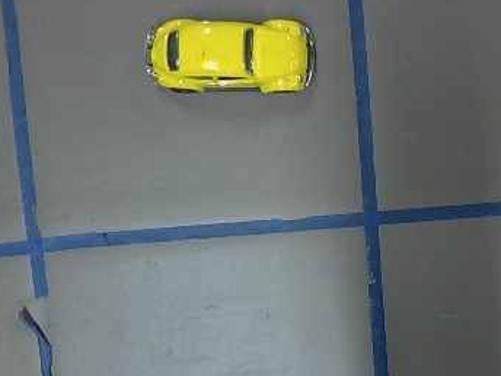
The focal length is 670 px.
longest dimension the car
(Unit: metres) A rough figure will do. Just the number.
0.11
Width across the car, please. (Unit: metres) A rough figure will do. Just the number.
0.04
